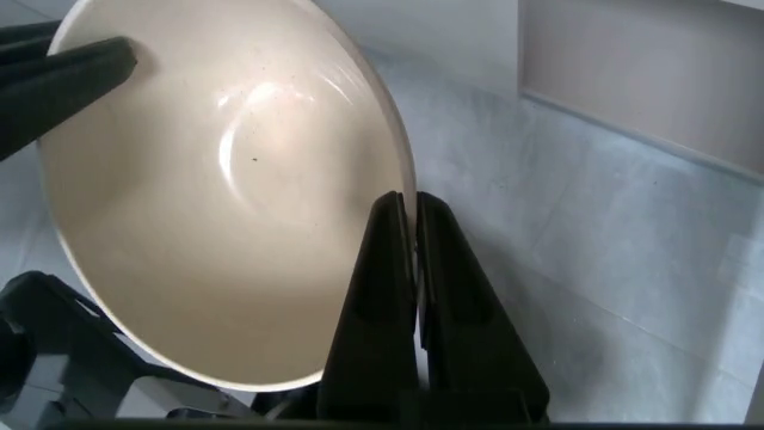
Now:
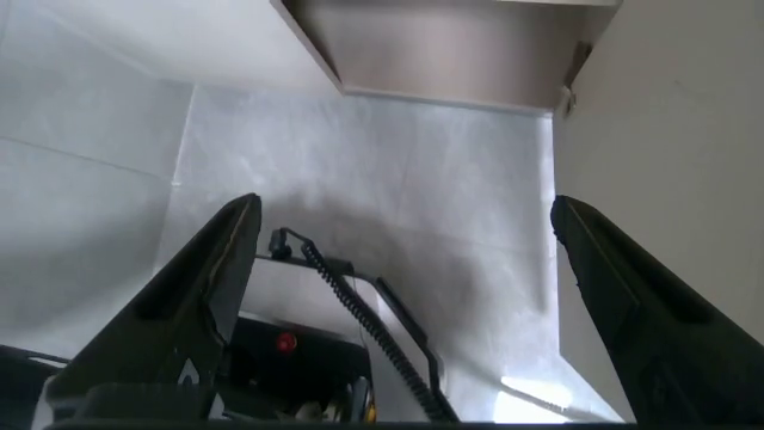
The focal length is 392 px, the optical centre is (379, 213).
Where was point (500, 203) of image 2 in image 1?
[672, 281]
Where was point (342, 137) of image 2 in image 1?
[488, 142]
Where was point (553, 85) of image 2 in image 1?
out of view
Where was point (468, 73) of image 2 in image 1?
[707, 114]
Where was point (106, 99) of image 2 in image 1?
hidden
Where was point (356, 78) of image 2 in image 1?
[544, 82]
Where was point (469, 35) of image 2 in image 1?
[728, 62]
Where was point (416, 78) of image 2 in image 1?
[626, 102]
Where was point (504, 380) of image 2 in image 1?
out of view
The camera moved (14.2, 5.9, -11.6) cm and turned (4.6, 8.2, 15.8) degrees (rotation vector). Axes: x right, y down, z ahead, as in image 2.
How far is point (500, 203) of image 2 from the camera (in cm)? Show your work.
In image 1: (672, 281)
Lens distortion: small
Corrected for the turn = (672, 281) rotated by (-4.6, -8.2, -15.8) degrees = (606, 237)
Shift in x = 606 - 500 = 106 px
Pixels from centre = 606 - 379 = 227 px
Depth = (focal length * move right - pixels from centre * move ahead) / shift = (392 * 14.2 - 227 * (-11.6)) / 106 = (5566.4 - (-2633.2)) / 106 = 8199.6 / 106 = 77.4 cm
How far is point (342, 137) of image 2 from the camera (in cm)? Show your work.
In image 1: (488, 142)
Lens distortion: small
Corrected for the turn = (488, 142) rotated by (-4.6, -8.2, -15.8) degrees = (411, 157)
Shift in x = 411 - 342 = 69 px
Pixels from centre = 411 - 379 = 32 px
Depth = (focal length * move right - pixels from centre * move ahead) / shift = (392 * 14.2 - 32 * (-11.6)) / 69 = (5566.4 - (-371.2)) / 69 = 5937.6 / 69 = 86.1 cm
